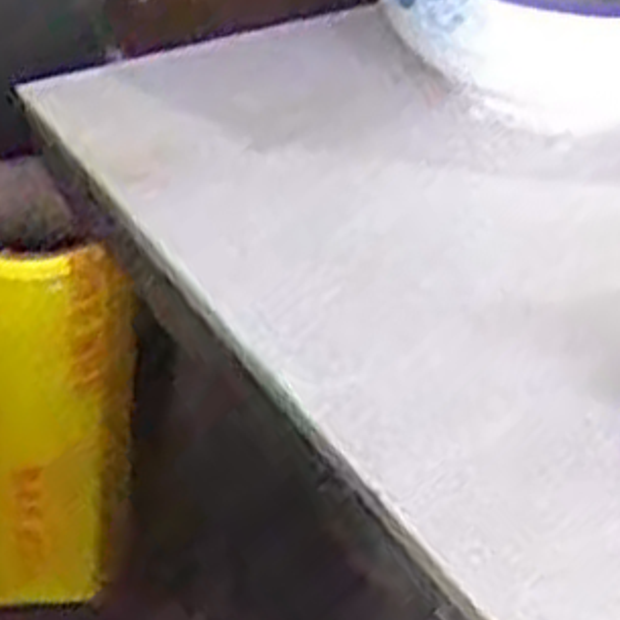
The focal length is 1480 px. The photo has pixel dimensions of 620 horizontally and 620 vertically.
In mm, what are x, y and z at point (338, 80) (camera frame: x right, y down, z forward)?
(13, -104, 673)

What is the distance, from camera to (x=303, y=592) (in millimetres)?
633

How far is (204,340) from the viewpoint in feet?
2.094

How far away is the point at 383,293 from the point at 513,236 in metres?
0.063

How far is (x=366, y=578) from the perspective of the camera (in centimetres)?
59.6

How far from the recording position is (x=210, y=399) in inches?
25.35

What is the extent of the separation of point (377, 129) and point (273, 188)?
0.187 feet

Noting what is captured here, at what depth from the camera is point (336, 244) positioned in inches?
25.24

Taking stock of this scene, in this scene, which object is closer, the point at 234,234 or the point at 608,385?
the point at 608,385

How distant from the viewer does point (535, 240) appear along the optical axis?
63.8cm

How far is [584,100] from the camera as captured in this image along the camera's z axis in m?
0.687

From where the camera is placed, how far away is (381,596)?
58.9 cm

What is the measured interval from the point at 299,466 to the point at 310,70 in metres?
0.184

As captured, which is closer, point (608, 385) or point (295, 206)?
point (608, 385)

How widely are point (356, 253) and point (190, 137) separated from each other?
0.299 ft

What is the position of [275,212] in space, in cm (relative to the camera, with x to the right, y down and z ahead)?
(-1.5, -4.2, 64.4)

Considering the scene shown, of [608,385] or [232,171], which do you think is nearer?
[608,385]

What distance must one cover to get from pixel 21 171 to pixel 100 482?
15.9 centimetres

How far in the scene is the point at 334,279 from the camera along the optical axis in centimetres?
63.2

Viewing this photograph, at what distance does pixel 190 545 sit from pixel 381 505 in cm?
21.5

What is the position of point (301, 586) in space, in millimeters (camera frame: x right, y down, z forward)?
(-3, 118, 631)
